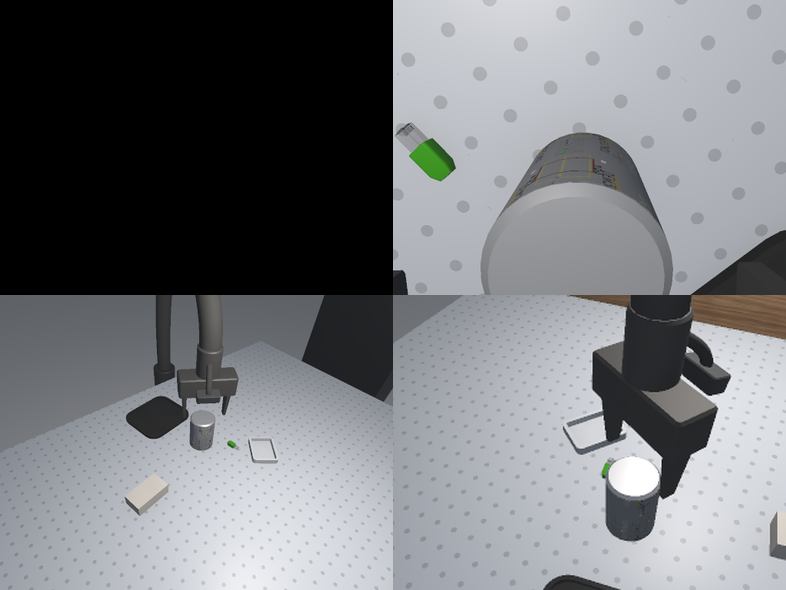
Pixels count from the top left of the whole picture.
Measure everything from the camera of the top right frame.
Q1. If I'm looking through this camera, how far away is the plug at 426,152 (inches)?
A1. Looks like 9 in.

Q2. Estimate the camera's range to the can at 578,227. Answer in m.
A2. The depth is 0.13 m.

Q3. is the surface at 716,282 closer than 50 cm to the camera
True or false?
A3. true

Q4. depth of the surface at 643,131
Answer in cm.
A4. 24 cm from the camera.

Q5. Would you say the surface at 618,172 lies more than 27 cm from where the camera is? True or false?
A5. false

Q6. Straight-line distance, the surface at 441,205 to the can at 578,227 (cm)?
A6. About 15 cm apart.

